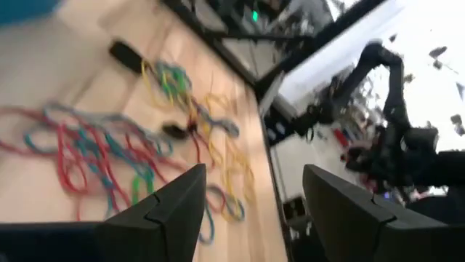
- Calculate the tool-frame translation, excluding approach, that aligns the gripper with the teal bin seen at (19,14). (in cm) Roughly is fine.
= 22 to the left, 9 up
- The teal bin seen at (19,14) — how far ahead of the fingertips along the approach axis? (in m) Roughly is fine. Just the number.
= 0.16
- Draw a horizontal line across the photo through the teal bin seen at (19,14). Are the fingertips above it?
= no
